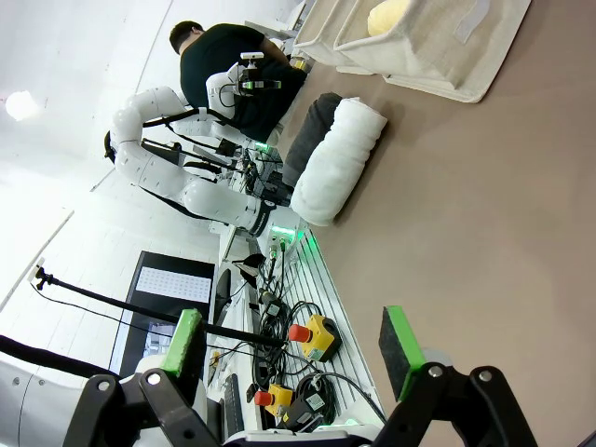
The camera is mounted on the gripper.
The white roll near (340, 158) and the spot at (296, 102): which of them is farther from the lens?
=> The spot at (296, 102).
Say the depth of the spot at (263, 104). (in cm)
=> 124.4 cm.
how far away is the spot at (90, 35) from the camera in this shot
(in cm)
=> 335.3 cm.
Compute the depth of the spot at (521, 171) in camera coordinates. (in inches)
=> 10.1 in.
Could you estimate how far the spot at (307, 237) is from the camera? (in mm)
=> 1046 mm.
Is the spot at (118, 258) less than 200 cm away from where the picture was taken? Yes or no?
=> No.
